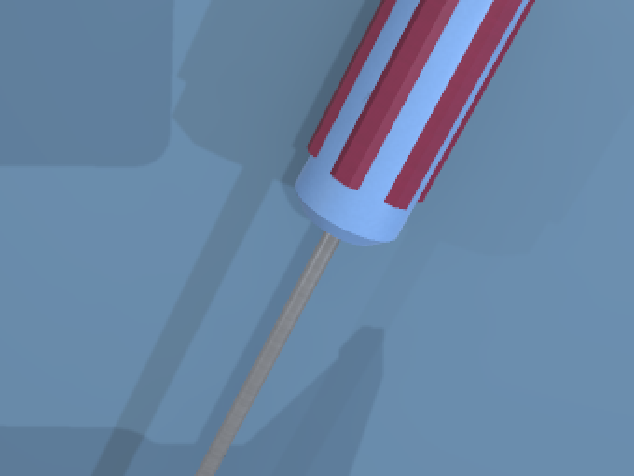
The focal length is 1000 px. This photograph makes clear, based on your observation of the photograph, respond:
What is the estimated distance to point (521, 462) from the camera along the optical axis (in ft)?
0.66

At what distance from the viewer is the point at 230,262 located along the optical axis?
0.623ft

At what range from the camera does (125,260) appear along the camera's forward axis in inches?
7.53

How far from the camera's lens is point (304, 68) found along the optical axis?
0.17 meters

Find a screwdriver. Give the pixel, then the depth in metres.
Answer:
[401,107], 0.156 metres

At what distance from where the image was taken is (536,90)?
0.17 meters

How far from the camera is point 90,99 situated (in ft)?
0.59
